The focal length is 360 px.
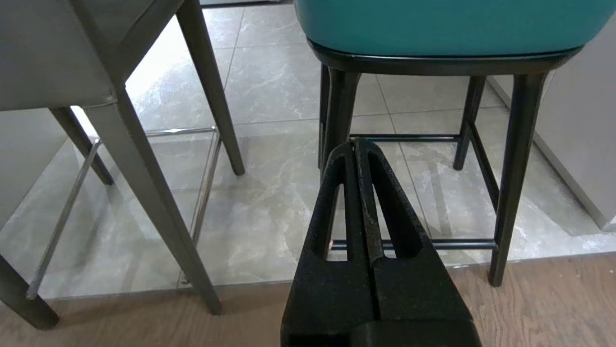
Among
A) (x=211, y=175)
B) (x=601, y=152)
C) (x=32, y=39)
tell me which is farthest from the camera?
(x=211, y=175)

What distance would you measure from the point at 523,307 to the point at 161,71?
1.498m

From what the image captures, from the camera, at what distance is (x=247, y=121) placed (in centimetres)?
125.2

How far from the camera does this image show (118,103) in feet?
1.396

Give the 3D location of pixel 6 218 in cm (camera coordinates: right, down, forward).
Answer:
(-80.0, 11.9, 100.3)

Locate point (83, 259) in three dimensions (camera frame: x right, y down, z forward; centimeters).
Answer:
(-53.7, 20.5, 89.9)

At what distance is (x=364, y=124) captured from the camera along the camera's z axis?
120.9cm

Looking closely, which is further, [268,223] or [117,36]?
[268,223]

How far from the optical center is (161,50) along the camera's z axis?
1668 mm

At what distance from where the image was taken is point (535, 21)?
36.4 cm

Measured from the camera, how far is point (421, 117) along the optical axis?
122.1cm

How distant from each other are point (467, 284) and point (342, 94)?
1.761 feet

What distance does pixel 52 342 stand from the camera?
76.7 cm

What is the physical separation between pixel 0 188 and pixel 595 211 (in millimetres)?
1489

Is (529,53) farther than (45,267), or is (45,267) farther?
(45,267)

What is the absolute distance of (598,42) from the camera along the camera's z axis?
72.7 centimetres

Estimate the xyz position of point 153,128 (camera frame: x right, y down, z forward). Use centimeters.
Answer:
(-52.2, -15.3, 125.3)

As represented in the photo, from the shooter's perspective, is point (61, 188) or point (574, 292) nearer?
point (574, 292)

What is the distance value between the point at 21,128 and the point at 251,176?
668 mm

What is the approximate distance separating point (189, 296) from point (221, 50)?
1.170m

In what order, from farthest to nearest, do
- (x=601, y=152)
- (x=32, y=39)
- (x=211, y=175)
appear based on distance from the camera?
(x=211, y=175)
(x=601, y=152)
(x=32, y=39)

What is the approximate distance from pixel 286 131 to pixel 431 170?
47.7 centimetres

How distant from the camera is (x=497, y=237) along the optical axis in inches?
26.92
